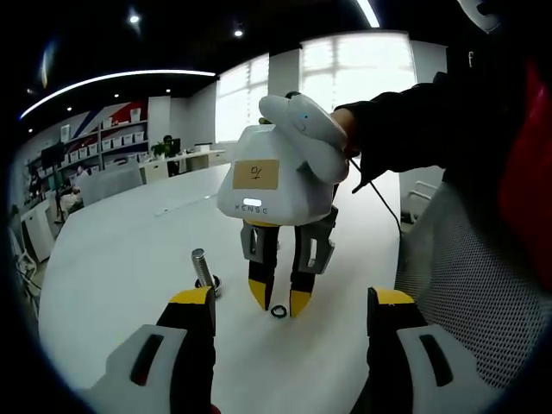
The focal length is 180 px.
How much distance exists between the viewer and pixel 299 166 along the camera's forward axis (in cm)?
8.4

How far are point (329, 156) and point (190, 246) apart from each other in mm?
321

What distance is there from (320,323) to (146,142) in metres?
5.773

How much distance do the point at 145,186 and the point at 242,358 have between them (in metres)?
0.996

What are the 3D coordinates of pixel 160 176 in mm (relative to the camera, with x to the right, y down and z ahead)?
(-1898, -526, 2303)

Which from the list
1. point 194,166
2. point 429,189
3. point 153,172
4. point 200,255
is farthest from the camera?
point 194,166

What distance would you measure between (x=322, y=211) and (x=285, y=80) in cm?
325.2

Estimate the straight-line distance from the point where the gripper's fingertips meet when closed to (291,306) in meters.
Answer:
0.071

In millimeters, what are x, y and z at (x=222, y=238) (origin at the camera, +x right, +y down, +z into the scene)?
(-122, 55, 344)

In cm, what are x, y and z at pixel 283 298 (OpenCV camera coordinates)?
(-0.2, 11.1, 21.1)

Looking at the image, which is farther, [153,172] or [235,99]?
[235,99]

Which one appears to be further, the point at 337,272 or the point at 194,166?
the point at 194,166

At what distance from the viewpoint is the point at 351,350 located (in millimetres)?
137

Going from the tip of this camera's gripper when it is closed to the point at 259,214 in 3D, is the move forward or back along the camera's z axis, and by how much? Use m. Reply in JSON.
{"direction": "back", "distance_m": 0.028}

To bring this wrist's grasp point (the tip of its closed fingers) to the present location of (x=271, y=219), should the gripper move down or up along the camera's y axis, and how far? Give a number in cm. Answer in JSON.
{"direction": "up", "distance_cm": 5.4}

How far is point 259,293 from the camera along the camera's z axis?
18.1 centimetres

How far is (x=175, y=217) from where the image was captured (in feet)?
1.401

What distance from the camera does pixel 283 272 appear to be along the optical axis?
0.258 m

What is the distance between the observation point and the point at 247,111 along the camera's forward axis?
3309 mm

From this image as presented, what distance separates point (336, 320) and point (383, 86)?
8.686 ft

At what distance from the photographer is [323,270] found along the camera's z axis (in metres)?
0.160

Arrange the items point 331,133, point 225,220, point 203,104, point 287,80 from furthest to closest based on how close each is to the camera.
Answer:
point 203,104 > point 287,80 > point 225,220 > point 331,133

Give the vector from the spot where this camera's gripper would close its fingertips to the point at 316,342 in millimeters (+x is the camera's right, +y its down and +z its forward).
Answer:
(30, 79, 36)

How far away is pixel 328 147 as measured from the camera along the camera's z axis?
77mm

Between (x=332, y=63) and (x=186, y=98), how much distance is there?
480.7 centimetres

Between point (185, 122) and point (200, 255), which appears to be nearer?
point (200, 255)

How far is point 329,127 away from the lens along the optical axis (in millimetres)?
74
